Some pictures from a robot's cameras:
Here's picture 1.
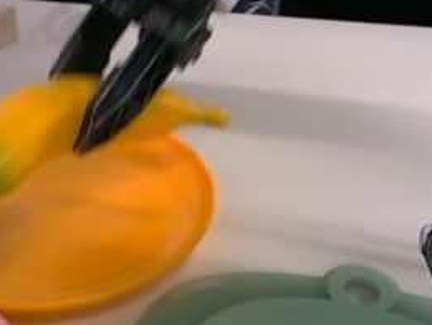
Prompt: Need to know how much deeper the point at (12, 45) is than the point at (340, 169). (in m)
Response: About 0.197 m.

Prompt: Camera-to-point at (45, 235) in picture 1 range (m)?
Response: About 0.374 m.

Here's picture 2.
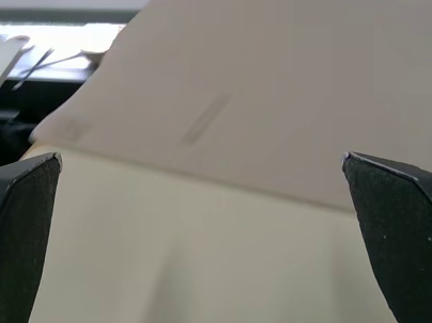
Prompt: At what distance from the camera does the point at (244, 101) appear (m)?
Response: About 0.297 m.

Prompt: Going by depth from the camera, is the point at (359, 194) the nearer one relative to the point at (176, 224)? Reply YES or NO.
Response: YES.

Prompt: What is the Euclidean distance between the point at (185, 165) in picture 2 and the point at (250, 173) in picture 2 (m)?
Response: About 0.038 m.

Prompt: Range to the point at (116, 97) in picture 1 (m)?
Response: About 0.330 m.

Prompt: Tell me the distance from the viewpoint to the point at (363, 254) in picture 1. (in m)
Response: About 0.374 m.

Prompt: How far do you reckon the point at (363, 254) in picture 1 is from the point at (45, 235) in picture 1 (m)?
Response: About 0.182 m.

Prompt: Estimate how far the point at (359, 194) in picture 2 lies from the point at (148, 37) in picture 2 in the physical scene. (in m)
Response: About 0.314 m.

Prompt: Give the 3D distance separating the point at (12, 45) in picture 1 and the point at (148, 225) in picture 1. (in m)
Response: About 0.348 m.

